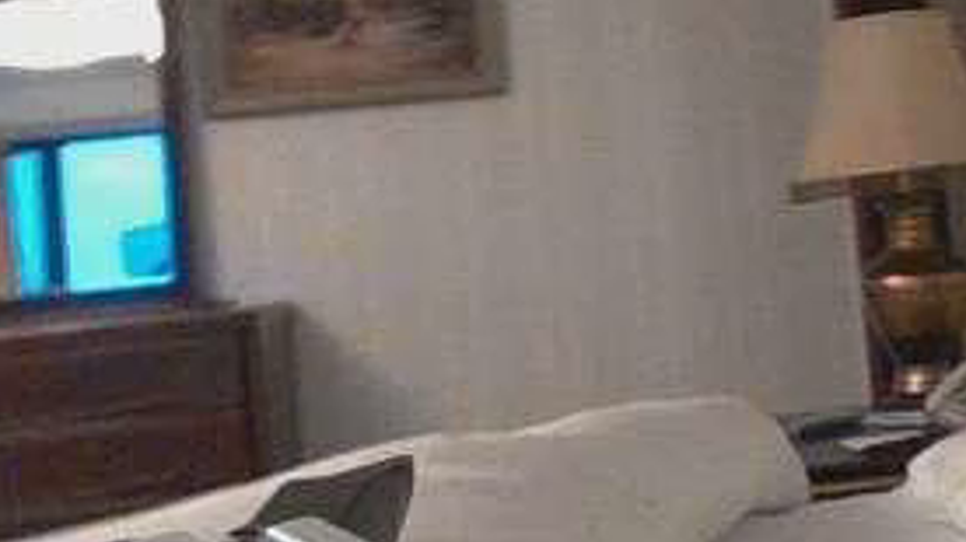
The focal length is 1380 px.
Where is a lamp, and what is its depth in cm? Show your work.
Location: (897, 124)
Opposite edges: (871, 320), (941, 13)
Apparent size = sqrt((941 - 871)^2 + (320 - 13)^2) = 315 px
Physical size ≈ 57.4 cm
Distance from the camera = focal length * physical size / apparent size = 1380 * 57.4 / 315 = 251.5 cm
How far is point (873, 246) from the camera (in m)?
3.616
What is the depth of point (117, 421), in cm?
306.2
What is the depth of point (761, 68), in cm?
378.7
